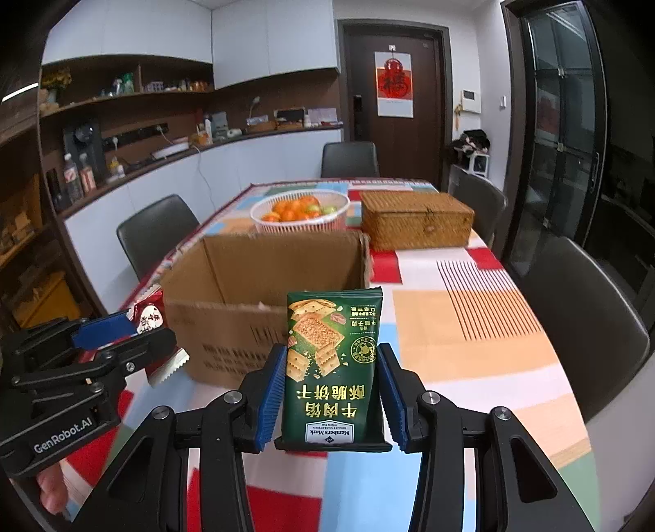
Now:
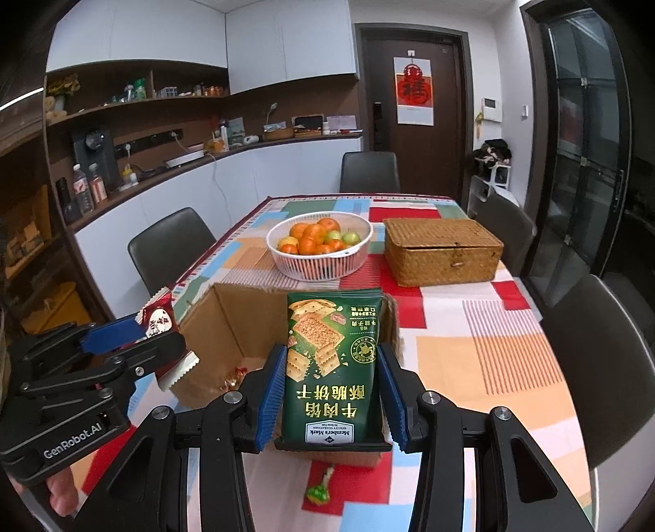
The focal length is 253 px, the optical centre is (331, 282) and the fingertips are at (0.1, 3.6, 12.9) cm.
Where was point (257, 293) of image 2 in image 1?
[242, 239]
